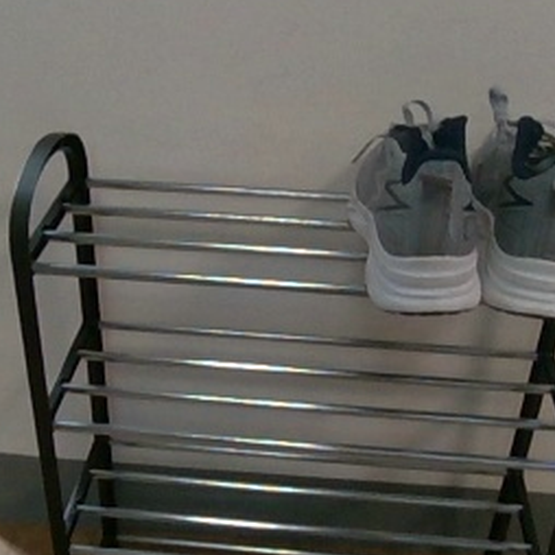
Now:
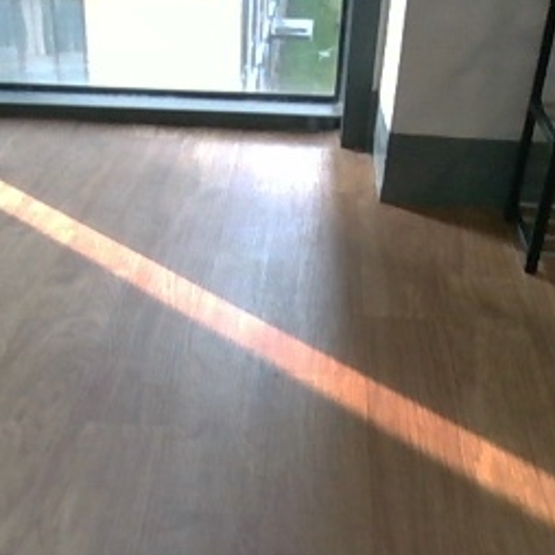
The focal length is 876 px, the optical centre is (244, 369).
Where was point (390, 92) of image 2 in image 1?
hidden
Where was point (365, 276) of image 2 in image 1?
hidden
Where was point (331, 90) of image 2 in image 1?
hidden
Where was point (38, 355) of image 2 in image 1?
hidden
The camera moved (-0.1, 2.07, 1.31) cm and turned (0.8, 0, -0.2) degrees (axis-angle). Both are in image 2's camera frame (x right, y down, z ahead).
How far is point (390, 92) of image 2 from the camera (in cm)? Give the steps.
In image 1: hidden, so can't triangulate
Estimated depth ≈ 133.8 cm
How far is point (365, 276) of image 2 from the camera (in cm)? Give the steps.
In image 1: hidden, so can't triangulate
Estimated depth ≈ 118.7 cm
